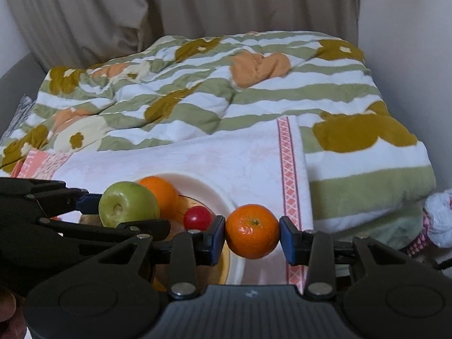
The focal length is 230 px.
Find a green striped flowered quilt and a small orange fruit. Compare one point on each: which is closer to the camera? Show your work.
Green striped flowered quilt: at (183, 88), depth ≈ 80.1 cm
Small orange fruit: at (252, 228), depth ≈ 12.9 cm
Comparison: 12.9 < 80.1
Answer: small orange fruit
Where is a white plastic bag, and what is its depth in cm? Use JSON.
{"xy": [447, 208], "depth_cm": 45.8}
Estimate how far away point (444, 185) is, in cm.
53.1
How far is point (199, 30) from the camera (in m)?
1.218
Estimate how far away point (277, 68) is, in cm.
77.9
